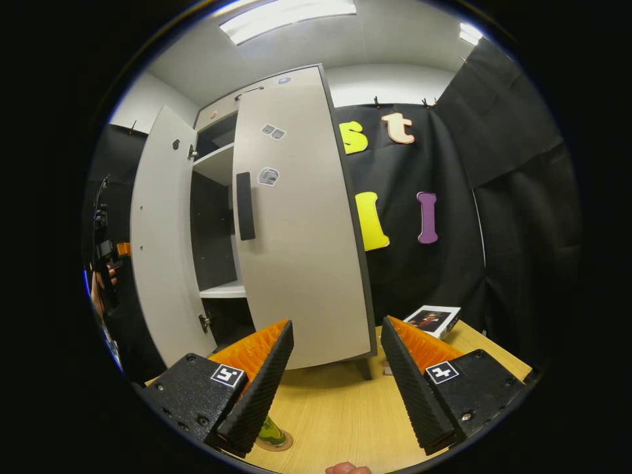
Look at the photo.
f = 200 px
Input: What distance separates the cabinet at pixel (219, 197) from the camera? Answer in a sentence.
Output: The distance from the camera to the cabinet at pixel (219, 197) is 73.6 cm.
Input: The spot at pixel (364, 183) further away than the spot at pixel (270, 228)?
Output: Yes.
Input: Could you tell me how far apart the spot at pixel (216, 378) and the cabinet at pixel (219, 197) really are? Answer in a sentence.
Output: A straight line from the spot at pixel (216, 378) to the cabinet at pixel (219, 197) would be 81.1 cm long.
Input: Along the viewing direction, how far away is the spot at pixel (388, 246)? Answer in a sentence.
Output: In this image, the depth of the spot at pixel (388, 246) is roughly 81.2 cm.
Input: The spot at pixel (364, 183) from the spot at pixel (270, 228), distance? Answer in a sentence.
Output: Going straight from the spot at pixel (364, 183) to the spot at pixel (270, 228) covers 60.8 cm.
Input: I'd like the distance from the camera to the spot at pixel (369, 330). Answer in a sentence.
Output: The estimated depth of the spot at pixel (369, 330) from the camera is 33.7 cm.
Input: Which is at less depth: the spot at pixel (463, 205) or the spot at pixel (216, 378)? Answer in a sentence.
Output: In the depth comparison of the spot at pixel (463, 205) and the spot at pixel (216, 378), the closer one is the spot at pixel (216, 378).
